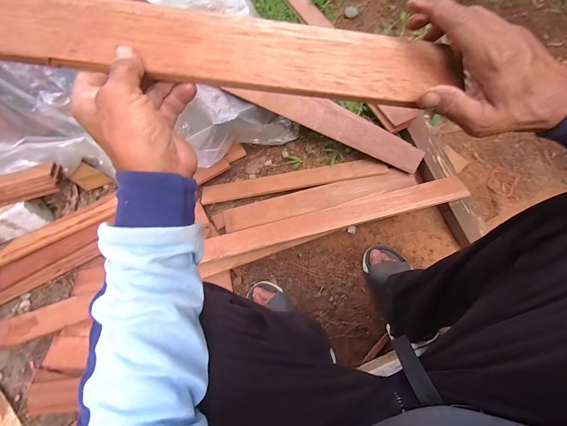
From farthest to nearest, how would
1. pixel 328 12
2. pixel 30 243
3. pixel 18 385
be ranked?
pixel 328 12 > pixel 30 243 > pixel 18 385

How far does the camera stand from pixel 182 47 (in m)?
0.23

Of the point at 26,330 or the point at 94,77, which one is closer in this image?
the point at 94,77

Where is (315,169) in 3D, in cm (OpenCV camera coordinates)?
(9.3, -12.4, 76.8)

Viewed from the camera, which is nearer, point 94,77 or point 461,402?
point 94,77

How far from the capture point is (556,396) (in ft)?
0.86

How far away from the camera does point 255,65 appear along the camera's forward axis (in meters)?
0.23

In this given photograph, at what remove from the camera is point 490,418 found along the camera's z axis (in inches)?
10.88

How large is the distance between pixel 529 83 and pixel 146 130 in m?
0.29

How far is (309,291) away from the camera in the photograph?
0.66 meters

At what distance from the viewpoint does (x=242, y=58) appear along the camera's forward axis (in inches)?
8.97

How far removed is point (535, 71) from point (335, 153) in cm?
58.7

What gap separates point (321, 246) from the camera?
0.69 meters

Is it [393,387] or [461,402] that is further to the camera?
[393,387]

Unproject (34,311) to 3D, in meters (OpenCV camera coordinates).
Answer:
(-0.626, 0.248, 0.660)

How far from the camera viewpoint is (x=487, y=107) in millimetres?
219

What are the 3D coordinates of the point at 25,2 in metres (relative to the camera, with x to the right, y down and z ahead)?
(-0.212, -0.172, 0.217)

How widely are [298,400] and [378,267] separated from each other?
387mm

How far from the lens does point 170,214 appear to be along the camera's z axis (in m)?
0.19

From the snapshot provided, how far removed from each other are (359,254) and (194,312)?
1.743ft

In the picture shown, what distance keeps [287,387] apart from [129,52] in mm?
350

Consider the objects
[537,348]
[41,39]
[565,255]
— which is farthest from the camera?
[537,348]

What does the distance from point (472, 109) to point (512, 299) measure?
0.675 feet
